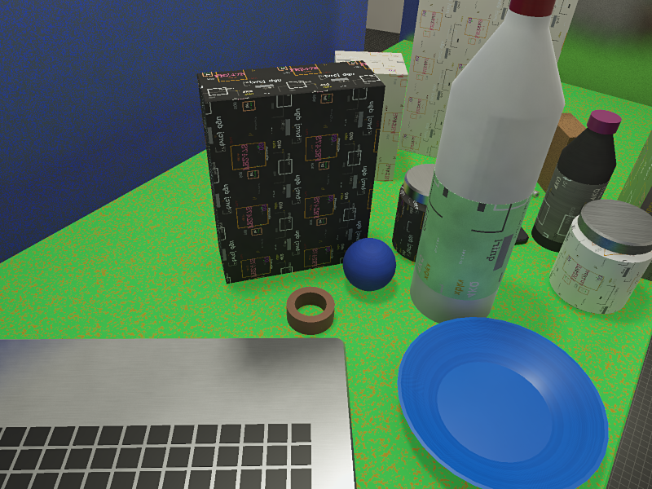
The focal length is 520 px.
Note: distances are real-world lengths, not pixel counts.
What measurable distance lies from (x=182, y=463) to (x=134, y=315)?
0.179 meters

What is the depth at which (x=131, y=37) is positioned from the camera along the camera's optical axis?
72.7cm

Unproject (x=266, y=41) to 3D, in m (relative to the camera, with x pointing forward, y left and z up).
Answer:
(0.960, 0.108, 0.372)

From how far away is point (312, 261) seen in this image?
1.912 feet

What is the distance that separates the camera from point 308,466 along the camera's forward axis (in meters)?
0.406

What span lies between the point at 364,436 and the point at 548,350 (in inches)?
7.57

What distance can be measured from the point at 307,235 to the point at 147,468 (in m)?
0.266

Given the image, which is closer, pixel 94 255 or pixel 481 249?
pixel 481 249

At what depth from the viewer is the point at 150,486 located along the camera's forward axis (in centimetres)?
38.9

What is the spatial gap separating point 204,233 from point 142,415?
0.251m

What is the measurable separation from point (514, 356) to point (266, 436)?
0.800ft

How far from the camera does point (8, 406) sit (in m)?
0.435

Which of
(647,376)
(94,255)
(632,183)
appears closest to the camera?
(94,255)

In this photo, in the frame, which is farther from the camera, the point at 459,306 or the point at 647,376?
the point at 647,376

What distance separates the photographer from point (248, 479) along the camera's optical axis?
395mm

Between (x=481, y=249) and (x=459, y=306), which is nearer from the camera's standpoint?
(x=481, y=249)

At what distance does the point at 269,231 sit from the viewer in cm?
53.8

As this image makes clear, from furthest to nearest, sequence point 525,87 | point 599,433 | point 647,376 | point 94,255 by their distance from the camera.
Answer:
point 647,376, point 94,255, point 599,433, point 525,87

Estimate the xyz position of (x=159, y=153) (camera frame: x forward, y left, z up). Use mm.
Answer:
(856, 272, 148)

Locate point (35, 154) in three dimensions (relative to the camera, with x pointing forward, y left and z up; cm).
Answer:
(68.1, 37.7, 11.7)

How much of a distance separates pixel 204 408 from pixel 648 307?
472mm

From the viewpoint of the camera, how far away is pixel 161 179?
0.714m

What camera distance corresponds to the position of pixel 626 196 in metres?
0.660
